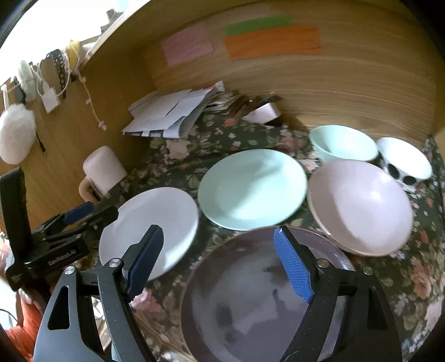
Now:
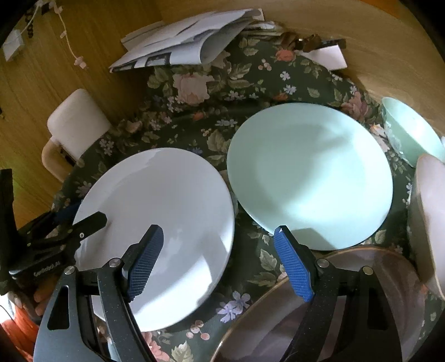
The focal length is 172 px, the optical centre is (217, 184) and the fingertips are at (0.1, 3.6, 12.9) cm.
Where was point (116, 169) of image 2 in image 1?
[131, 200]
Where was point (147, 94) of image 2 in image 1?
[150, 152]
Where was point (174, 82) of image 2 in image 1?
[167, 145]
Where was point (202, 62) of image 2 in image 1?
[181, 136]
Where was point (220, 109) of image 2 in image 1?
[197, 161]
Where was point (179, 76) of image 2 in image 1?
[169, 141]
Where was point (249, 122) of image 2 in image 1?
[214, 167]
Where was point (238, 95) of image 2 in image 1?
[206, 151]
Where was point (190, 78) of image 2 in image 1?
[176, 142]
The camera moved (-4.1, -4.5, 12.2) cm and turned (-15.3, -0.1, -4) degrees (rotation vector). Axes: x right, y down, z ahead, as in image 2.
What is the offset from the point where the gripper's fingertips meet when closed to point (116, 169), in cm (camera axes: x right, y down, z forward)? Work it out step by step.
In image 1: (131, 200)
Lens distortion: too large to triangulate
Depth by eye ≈ 19.6 cm
Right of the camera ≈ -13.3 cm
Down from the camera ≈ -2.0 cm
From the fingertips = (right, down, depth) - fingertips = (-13.3, -2.0, 19.6) - (0.1, 3.6, 12.9) = (-13.4, -5.6, 6.7) cm
Would the fingertips close on that exact spot? no
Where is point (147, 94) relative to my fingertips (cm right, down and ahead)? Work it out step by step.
In image 1: (150, 152)
Lens distortion: too large to triangulate
Depth by eye ≈ 22.8 cm
Right of the camera ≈ -11.0 cm
Down from the camera ≈ -14.2 cm
From the fingertips = (right, down, depth) - fingertips = (-11.0, -14.2, 22.8) - (0.1, 3.6, 12.9) = (-11.1, -17.8, 9.9) cm
Would the fingertips close on that exact spot? no
